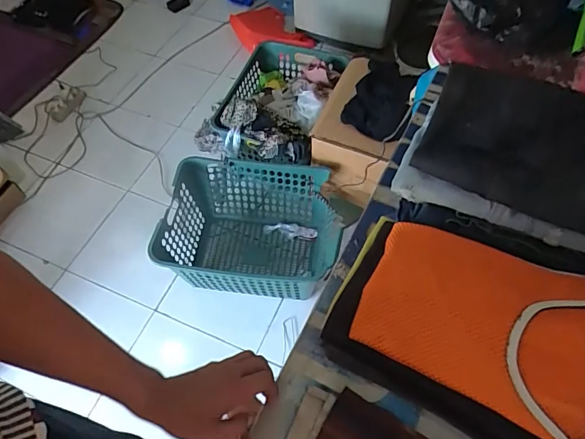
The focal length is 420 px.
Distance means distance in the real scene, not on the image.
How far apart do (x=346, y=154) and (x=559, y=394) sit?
40.39 inches

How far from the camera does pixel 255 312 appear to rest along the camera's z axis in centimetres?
144.7

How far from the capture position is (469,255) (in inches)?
20.46

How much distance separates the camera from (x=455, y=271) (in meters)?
0.511

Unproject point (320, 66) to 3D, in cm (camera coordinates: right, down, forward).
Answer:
(10.7, -57.7, 159.8)

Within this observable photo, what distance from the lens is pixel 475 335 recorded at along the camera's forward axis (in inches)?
18.77

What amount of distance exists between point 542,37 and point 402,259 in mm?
681

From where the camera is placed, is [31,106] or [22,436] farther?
[31,106]

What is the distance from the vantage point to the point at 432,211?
596mm

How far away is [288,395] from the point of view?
538 mm

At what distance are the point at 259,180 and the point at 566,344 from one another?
1132 millimetres

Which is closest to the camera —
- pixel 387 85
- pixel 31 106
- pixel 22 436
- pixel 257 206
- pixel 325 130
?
pixel 22 436

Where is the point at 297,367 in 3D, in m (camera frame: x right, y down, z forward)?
(0.007, 0.196, 0.561)

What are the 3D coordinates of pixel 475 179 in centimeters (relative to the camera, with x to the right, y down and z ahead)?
(22.7, -5.0, 52.7)

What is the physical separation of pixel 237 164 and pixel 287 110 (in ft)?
1.008

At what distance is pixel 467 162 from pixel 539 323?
202mm

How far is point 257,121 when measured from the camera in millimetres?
1459

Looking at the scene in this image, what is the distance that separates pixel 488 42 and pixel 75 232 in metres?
1.540

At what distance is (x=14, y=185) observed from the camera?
1628mm

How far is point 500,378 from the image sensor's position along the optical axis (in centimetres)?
45.9

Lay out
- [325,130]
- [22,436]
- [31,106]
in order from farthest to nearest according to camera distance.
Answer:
[31,106] > [325,130] > [22,436]

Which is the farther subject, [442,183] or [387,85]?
[387,85]
